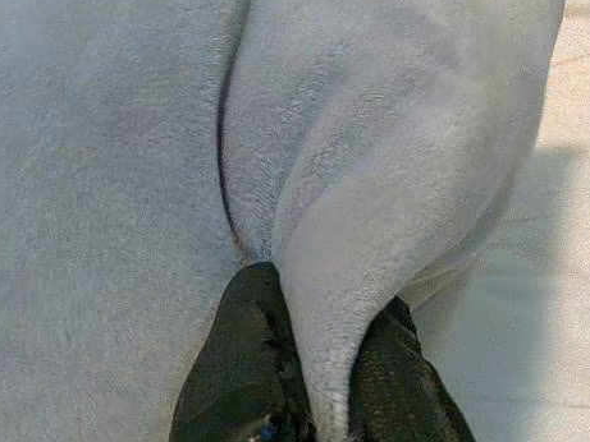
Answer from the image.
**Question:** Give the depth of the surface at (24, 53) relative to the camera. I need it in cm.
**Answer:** About 10.5 cm.

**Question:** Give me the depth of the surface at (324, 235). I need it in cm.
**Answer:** About 7.8 cm.

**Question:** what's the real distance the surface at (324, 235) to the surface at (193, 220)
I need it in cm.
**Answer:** About 3.4 cm.

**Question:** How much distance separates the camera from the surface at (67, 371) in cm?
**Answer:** About 8.7 cm.

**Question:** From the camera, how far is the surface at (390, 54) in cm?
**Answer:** About 9.8 cm.

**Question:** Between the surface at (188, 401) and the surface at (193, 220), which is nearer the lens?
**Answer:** The surface at (188, 401).

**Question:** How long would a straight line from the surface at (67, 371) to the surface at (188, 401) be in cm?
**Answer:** About 3.3 cm.

